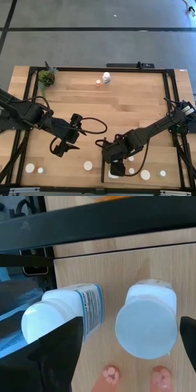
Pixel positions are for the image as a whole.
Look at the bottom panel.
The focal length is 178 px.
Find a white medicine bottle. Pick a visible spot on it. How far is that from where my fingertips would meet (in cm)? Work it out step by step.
Where the fingertips would meet: pixel (134, 323), depth ≈ 10.9 cm
White medicine bottle: pixel (145, 326), depth ≈ 10.9 cm
Ahead = object depth - fingertip depth = 10.9 - 10.9 = 0.0 cm
Right of the fingertips ≈ 0.7 cm
Down from the fingertips ≈ 0.2 cm
Total distance = sqrt(ahead^2 + right^2 + down^2) = sqrt(0.0^2 + 0.7^2 + 0.2^2) = 0.7 cm
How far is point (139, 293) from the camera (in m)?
0.12
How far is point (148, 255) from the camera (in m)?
0.18
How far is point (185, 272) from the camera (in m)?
0.18
